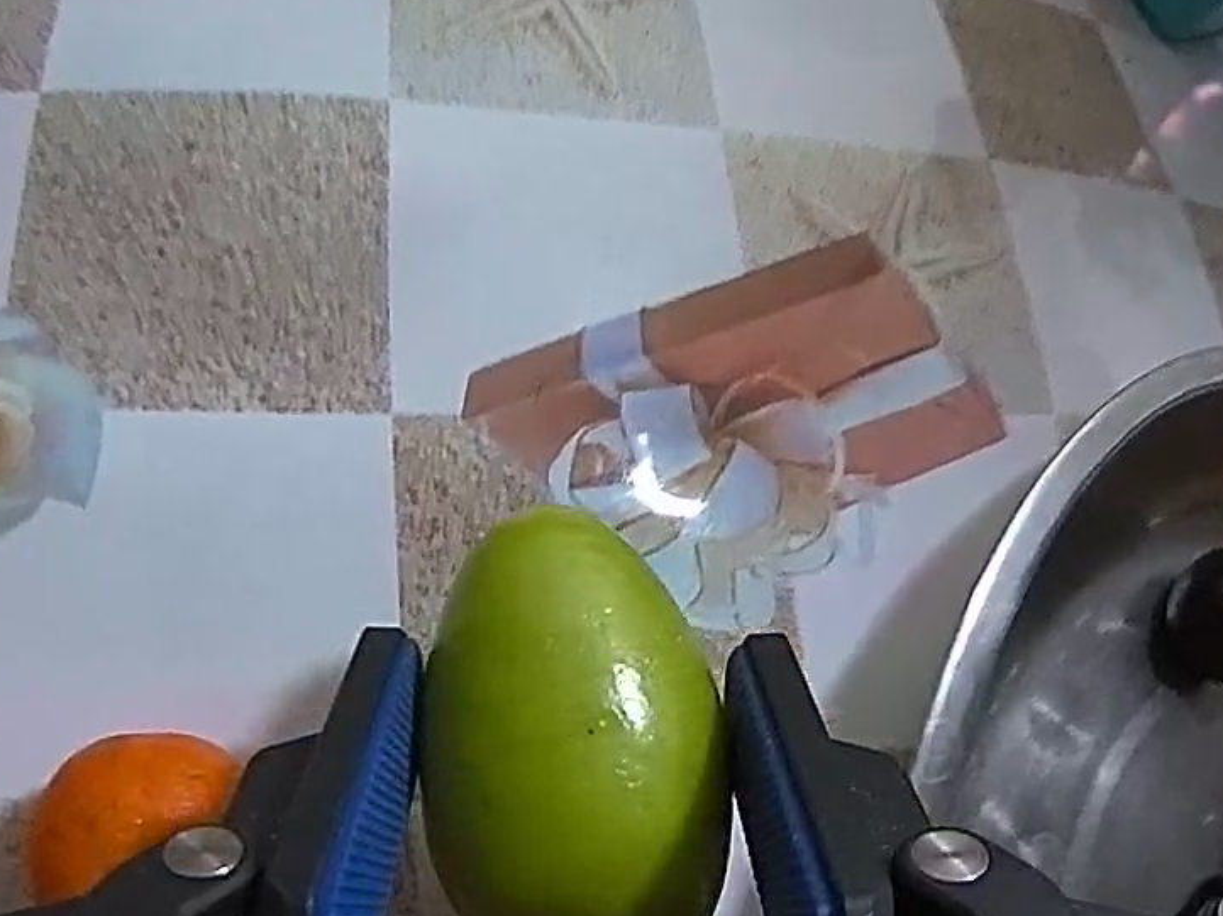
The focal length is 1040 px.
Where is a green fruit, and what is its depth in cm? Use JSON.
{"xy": [576, 754], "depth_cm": 10.3}
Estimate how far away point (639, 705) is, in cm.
10.7
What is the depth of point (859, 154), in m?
0.212
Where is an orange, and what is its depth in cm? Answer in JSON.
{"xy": [116, 800], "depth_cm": 11.1}
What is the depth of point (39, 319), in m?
0.157
